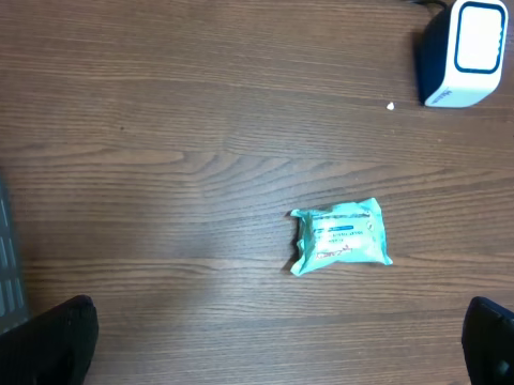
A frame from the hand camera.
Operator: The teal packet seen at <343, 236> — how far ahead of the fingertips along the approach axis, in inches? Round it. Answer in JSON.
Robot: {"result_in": 10}
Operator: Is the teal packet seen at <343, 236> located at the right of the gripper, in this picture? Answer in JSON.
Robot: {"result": true}
